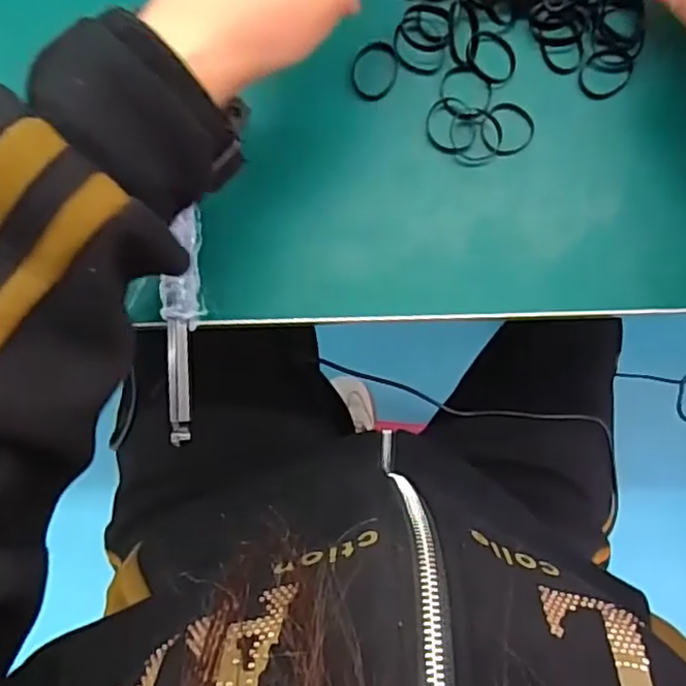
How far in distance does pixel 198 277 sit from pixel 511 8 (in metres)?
0.21

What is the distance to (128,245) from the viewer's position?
0.24 metres

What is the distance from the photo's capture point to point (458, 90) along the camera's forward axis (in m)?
0.35

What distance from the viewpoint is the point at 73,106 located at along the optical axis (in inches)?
9.27

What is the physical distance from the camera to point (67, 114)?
0.24 metres

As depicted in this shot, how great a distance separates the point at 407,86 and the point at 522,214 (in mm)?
90

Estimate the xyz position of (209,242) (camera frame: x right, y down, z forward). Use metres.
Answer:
(-0.069, -0.052, 0.362)

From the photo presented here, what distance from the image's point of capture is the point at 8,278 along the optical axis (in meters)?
0.23

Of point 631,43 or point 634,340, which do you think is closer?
point 631,43

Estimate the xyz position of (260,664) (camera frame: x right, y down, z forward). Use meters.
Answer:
(-0.024, 0.094, 0.185)

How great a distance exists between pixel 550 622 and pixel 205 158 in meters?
0.21

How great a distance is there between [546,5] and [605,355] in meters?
0.34

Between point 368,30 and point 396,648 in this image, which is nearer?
point 396,648

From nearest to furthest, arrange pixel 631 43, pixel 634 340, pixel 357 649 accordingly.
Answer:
pixel 357 649 → pixel 631 43 → pixel 634 340

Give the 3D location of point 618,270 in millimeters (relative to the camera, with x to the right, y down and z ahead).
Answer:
(145, -37, 340)

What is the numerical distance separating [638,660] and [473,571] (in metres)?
0.06

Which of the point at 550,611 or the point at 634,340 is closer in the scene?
the point at 550,611

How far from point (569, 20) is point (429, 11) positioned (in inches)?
2.87

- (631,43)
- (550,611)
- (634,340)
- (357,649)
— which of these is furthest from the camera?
(634,340)

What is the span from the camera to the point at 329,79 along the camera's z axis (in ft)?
1.18

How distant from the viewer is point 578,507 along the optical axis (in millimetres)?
506

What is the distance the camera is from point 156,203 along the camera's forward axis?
257 mm

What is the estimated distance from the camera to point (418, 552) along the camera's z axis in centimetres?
22.1
